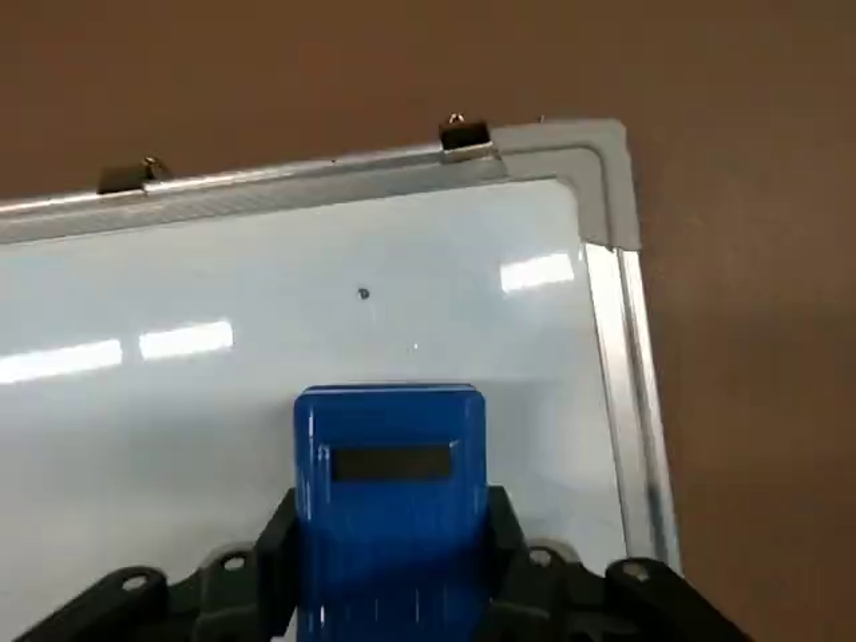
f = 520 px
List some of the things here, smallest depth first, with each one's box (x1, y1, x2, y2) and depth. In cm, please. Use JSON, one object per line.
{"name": "black binder clip", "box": [439, 114, 495, 162], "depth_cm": 17.6}
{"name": "whiteboard", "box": [0, 181, 627, 638], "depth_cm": 18.2}

